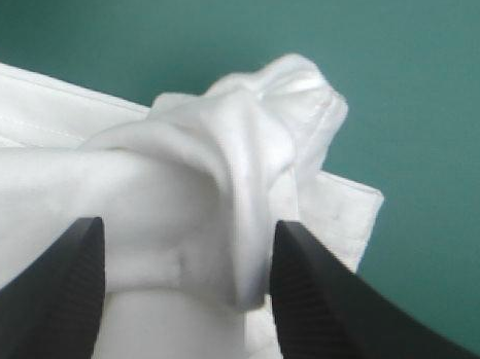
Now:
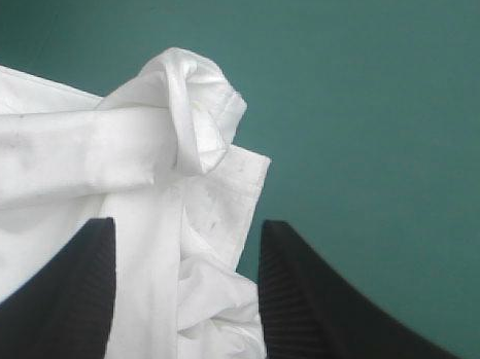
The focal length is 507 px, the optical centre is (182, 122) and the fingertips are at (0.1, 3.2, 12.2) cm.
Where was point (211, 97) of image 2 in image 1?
[298, 113]
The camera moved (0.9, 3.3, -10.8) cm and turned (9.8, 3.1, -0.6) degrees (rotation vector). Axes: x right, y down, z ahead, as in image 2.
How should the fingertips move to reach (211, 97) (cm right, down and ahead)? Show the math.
In image 1: (298, 113)
Lens distortion: small
Without the rotation = (298, 113) rotated by (-9.8, -3.1, 0.6) degrees = (270, 201)
Disparity in y = 201 - 97 = 104 px
Pixels from centre = 201 - 122 = 79 px
Depth = (focal length * move down - pixels from centre * move ahead) / disparity = (507 * 3.3 - 79 * (-10.8)) / 104 = (1673.1 - (-853.2)) / 104 = 2526.3 / 104 = 24.3 cm
Right of the camera = (x - centre x) * depth / focal length = (211 - 182) * 24.3 / 507 = 1.4 cm
Down from the camera = (y - centre y) * depth / focal length = (97 - 122) * 24.3 / 507 = -1.2 cm
Offset = (right, down, depth) - fingertips = (1.4, -1.2, 24.3) - (0.1, 3.2, 12.2) = (1.3, -4.4, 12.1) cm
Between the fingers? no
